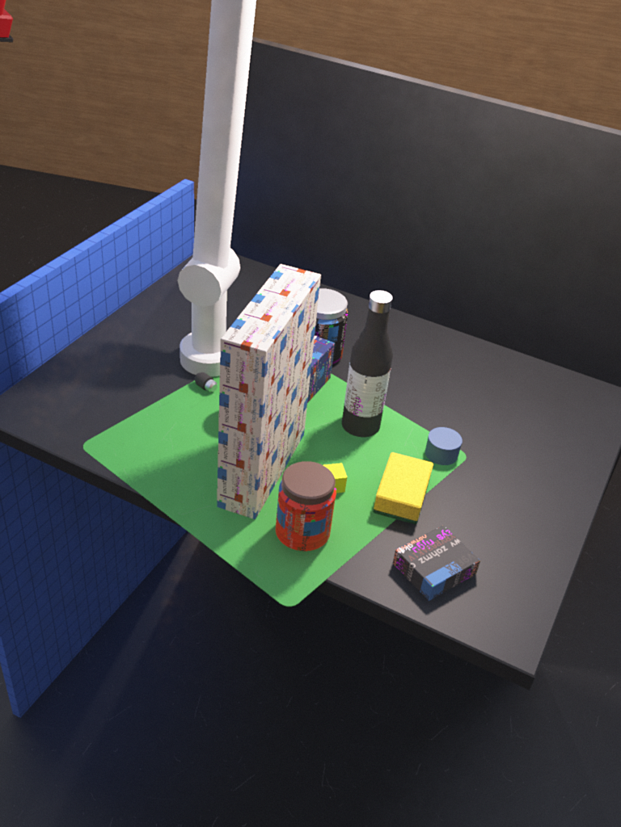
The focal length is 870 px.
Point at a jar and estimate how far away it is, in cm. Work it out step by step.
Pixel: (306, 505)
Edge pixels: (300, 550), (311, 462)
Apparent size = sqrt((311 - 300)^2 + (550 - 462)^2) = 89 px
Real size ≈ 11.6 cm
Depth = focal length * real size / apparent size = 870 * 11.6 / 89 = 113.4 cm
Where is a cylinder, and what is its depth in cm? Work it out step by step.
Pixel: (443, 446)
Edge pixels: (438, 463), (447, 428)
Apparent size = sqrt((447 - 438)^2 + (463 - 428)^2) = 36 px
Real size ≈ 5.6 cm
Depth = focal length * real size / apparent size = 870 * 5.6 / 36 = 135.3 cm
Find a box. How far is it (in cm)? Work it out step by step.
Pixel: (436, 562)
Edge pixels: (407, 578), (464, 545)
Apparent size = sqrt((464 - 407)^2 + (578 - 545)^2) = 66 px
Real size ≈ 8.7 cm
Depth = focal length * real size / apparent size = 870 * 8.7 / 66 = 114.7 cm
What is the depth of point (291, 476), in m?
1.094
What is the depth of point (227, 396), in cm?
105.3
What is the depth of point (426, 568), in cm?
109.3
